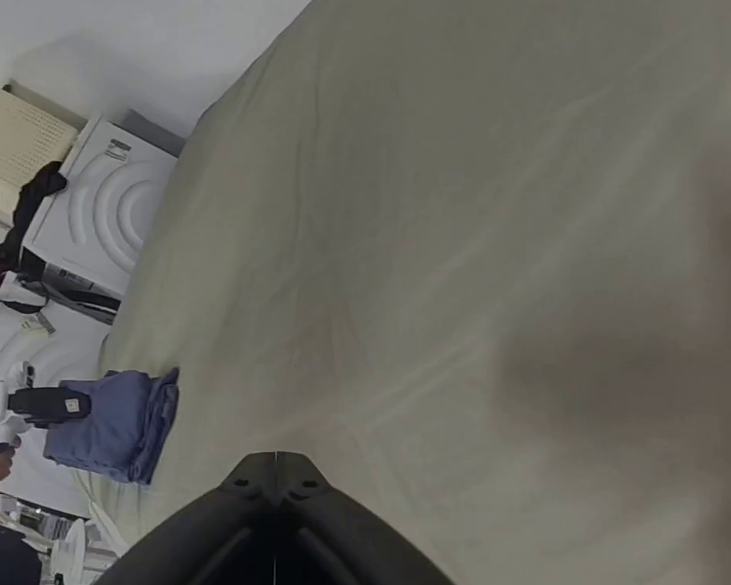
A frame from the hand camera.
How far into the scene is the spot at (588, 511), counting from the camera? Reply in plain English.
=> The spot at (588, 511) lies at roughly 13.8 cm from the camera.
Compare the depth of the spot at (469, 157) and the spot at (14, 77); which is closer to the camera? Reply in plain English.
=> Measured from the camera, the closer of the spot at (469, 157) and the spot at (14, 77) is the spot at (469, 157).
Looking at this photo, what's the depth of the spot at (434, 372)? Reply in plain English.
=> The distance from the camera to the spot at (434, 372) is 22.0 cm.
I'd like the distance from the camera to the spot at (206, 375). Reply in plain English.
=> Judging by eye, the spot at (206, 375) is 43.0 cm from the camera.
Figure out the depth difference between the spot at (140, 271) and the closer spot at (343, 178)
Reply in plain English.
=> The spot at (140, 271) is farther from the camera than the spot at (343, 178) by 60.2 cm.
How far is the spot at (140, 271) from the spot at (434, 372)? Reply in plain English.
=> From the spot at (140, 271) to the spot at (434, 372) it is 95.7 cm.
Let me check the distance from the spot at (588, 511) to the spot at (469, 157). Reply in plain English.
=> The distance separating the spot at (588, 511) and the spot at (469, 157) is roughly 20.3 cm.
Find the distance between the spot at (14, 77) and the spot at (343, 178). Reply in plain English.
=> Straight-line distance, the spot at (14, 77) to the spot at (343, 178): 167.9 cm.
